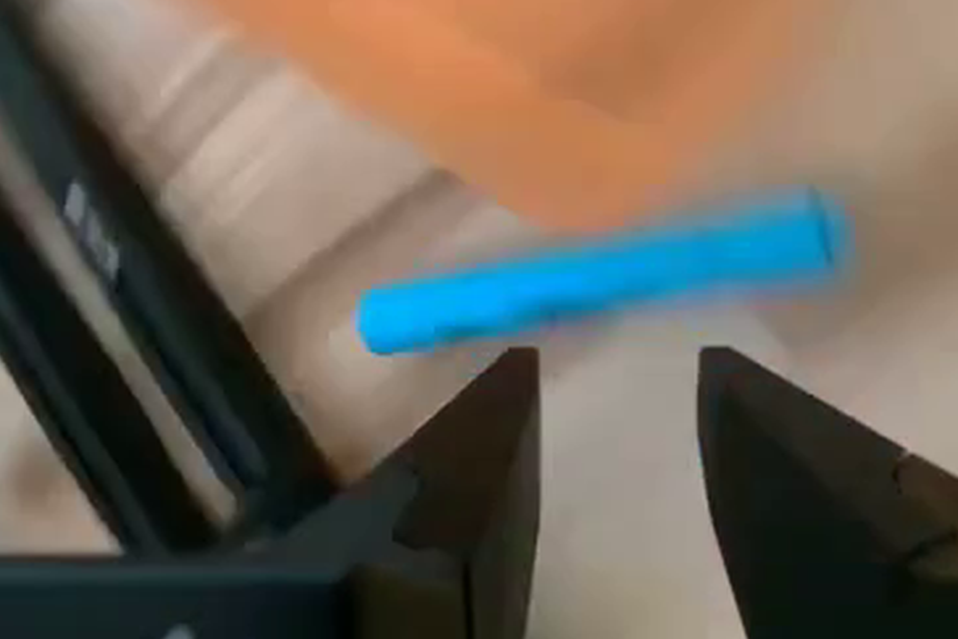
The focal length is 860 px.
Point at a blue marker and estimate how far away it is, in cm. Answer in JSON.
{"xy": [604, 272], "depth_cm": 20.1}
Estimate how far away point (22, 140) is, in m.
0.268
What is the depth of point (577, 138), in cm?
21.1
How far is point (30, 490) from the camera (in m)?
0.308
